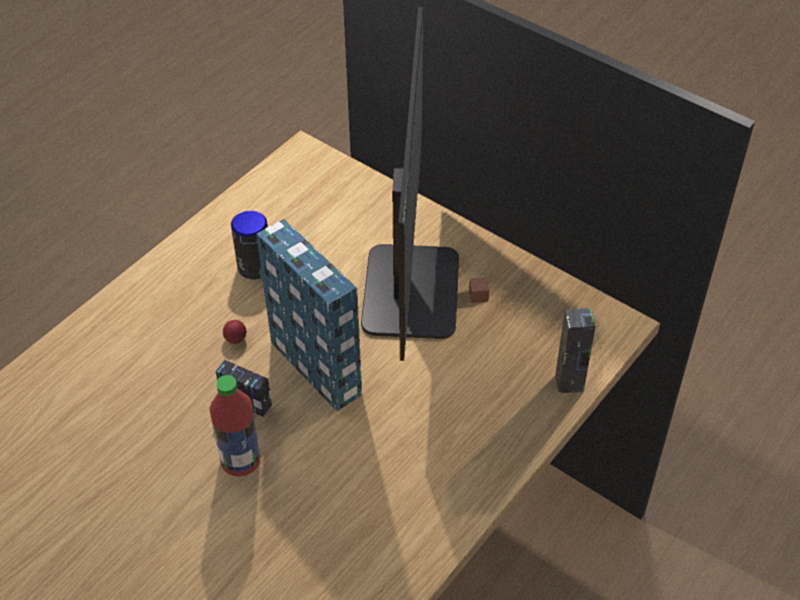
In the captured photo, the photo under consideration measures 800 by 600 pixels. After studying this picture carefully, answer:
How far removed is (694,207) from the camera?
2.19 metres

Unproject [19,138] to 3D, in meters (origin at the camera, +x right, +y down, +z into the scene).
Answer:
(-1.202, -0.510, 3.850)

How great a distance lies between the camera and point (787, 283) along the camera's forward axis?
3433 millimetres

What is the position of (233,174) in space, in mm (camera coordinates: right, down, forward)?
(-510, -385, 3737)

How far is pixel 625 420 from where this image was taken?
8.938ft

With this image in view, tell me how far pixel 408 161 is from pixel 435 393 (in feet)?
1.49

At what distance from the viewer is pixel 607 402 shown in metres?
2.73

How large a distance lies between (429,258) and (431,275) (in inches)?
1.69

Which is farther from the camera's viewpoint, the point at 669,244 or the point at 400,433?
the point at 669,244

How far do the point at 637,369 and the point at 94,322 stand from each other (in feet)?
3.70

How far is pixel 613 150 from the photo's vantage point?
87.78 inches

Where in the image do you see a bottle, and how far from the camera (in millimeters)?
(234, 428), 1876 millimeters

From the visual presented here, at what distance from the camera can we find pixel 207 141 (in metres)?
3.84

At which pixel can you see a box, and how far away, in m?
[311,313], 1.927 m

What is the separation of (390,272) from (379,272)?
0.067 feet

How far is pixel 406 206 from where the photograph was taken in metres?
1.78

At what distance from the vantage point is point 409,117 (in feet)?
6.18

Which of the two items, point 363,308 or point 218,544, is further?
point 363,308

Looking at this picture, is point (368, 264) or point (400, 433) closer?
point (400, 433)
